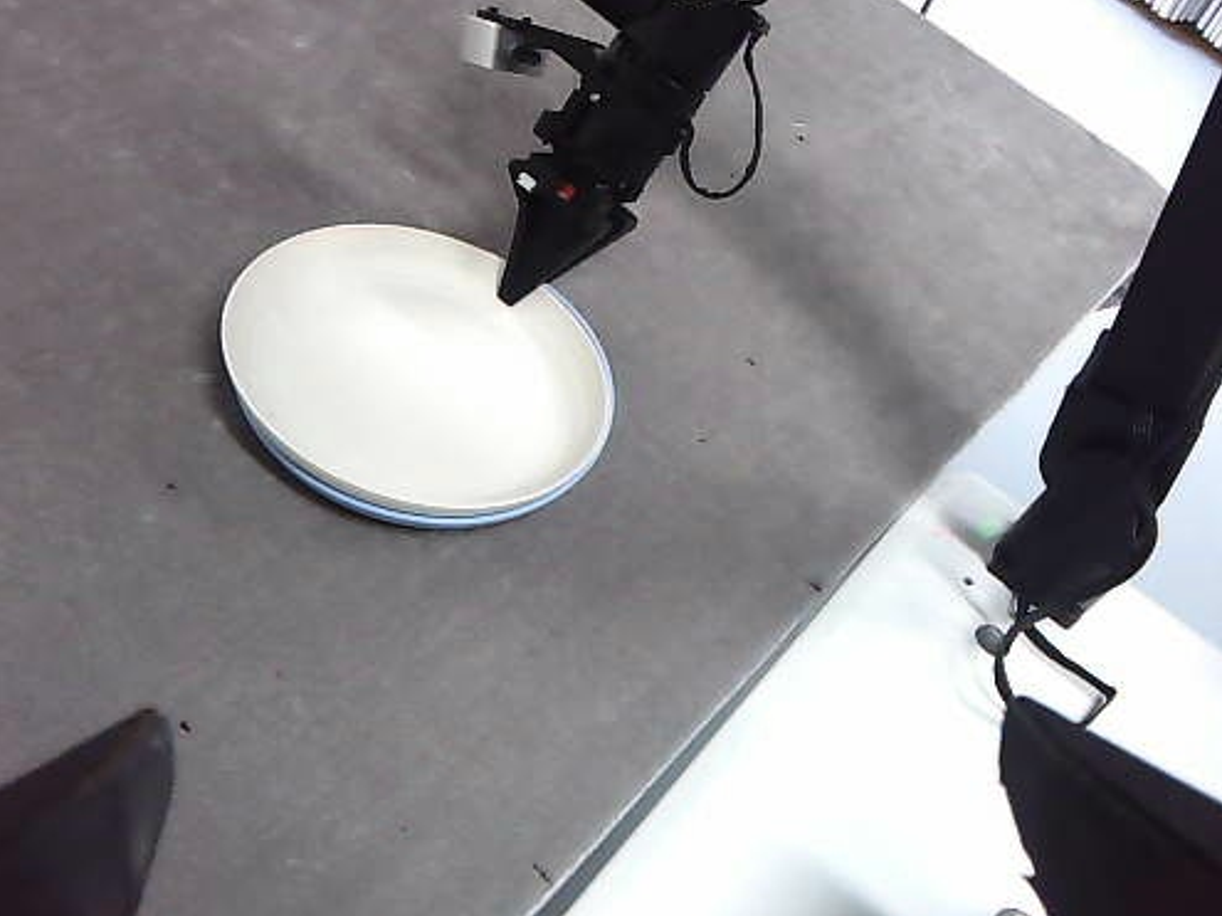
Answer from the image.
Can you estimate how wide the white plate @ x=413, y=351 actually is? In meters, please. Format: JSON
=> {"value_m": 0.204}
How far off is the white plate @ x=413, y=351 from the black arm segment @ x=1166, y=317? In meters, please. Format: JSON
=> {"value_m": 0.372}
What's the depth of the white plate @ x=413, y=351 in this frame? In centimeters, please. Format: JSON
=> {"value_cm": 60.8}
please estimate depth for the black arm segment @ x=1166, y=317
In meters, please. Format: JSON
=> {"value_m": 0.519}
